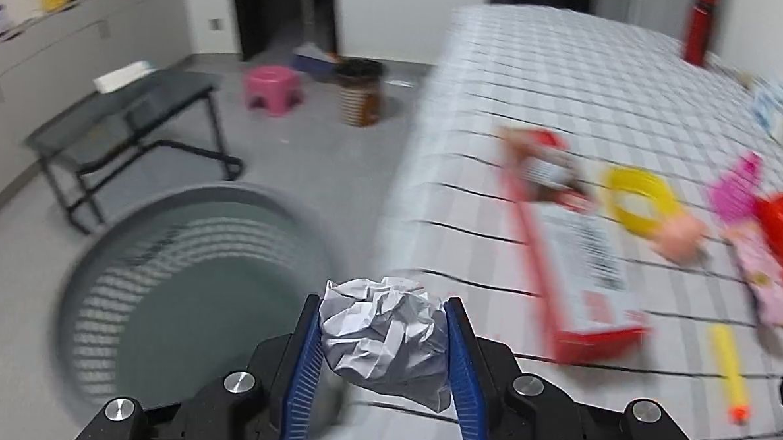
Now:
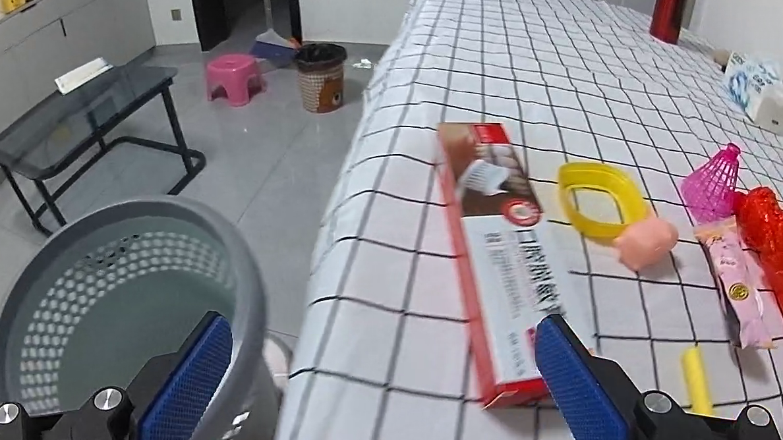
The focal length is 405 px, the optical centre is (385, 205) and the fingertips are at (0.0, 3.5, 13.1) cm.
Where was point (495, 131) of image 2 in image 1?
[549, 139]
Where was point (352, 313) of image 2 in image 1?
[434, 284]
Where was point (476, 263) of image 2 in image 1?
[545, 242]
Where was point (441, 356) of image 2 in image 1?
[515, 322]
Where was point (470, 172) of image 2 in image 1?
[532, 171]
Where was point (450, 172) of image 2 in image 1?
[511, 172]
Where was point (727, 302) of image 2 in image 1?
[750, 290]
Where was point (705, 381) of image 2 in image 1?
[732, 356]
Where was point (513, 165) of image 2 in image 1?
[568, 166]
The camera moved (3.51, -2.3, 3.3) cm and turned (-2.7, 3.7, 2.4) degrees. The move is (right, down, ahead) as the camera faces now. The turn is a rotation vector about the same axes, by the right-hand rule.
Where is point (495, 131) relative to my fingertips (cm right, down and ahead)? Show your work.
Match in image 1: (549, 139)
Lens distortion: too large to triangulate
Estimated depth ≈ 29.6 cm
Right of the camera ≈ 8.4 cm
Down from the camera ≈ -5.6 cm
Offset = (right, down, depth) − fingertips = (8.4, -5.6, 29.6) − (0.0, 3.5, 13.1) = (8.4, -9.1, 16.5) cm
Between the fingers? no
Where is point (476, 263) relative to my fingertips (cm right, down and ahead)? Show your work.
Match in image 1: (545, 242)
Lens distortion: small
Without the rotation = (545, 242) rotated by (2.7, -3.7, -2.4) degrees = (516, 216)
Shift in y = 216 − 263 = -47 px
Pixels from centre = 216 − 205 = 11 px
Depth = (focal length × move down − pixels from centre × move ahead) ÷ shift = (405 × (-2.3) − 11 × 3.3) ÷ (-47) = (-931.5 − 36.3) ÷ (-47) = -967.8 ÷ (-47) = 20.6 cm
Right of the camera ≈ 4.8 cm
Down from the camera ≈ 3.0 cm
Offset = (right, down, depth) − fingertips = (4.8, 3.0, 20.6) − (0.0, 3.5, 13.1) = (4.8, -0.5, 7.5) cm
Between the fingers? no
